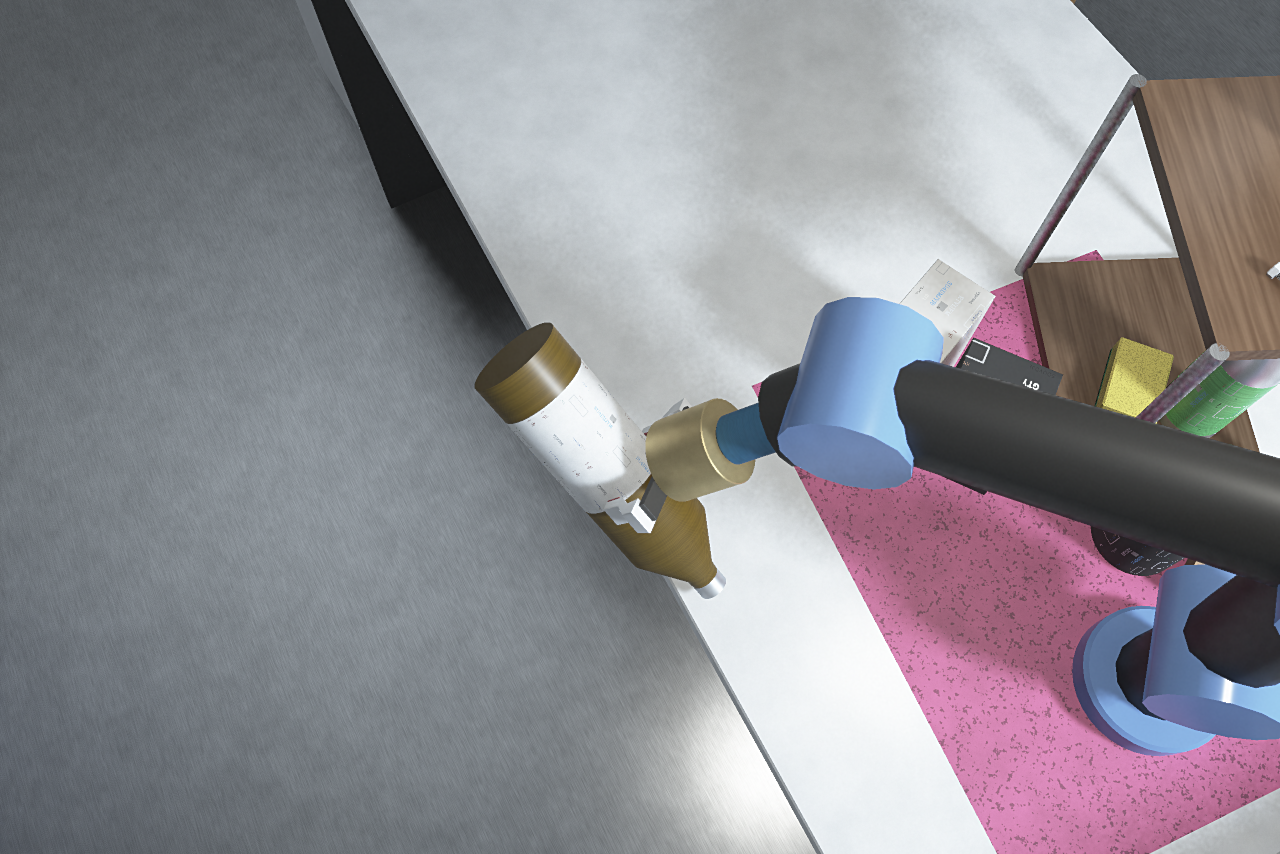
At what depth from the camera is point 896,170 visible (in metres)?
1.242

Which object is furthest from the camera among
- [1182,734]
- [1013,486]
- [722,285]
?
[722,285]

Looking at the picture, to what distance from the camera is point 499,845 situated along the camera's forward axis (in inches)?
69.71

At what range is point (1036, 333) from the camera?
1147mm

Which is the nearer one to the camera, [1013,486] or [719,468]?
[1013,486]

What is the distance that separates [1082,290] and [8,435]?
200.8 centimetres

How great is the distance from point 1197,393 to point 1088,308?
0.169 metres

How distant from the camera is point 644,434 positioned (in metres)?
0.975

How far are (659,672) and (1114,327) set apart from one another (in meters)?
1.056

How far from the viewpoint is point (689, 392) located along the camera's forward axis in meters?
1.124

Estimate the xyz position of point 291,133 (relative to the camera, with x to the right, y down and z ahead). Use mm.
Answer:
(-807, -679, 2388)

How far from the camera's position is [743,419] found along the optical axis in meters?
0.849

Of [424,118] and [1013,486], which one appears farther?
[424,118]

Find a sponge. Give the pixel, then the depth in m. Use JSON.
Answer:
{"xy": [1133, 377], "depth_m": 1.078}

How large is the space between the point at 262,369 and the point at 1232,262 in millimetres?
1820

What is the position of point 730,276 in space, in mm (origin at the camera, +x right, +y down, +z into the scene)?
(104, -173, 1183)

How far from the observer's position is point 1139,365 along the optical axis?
1083 millimetres

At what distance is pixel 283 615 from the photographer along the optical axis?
1934 mm
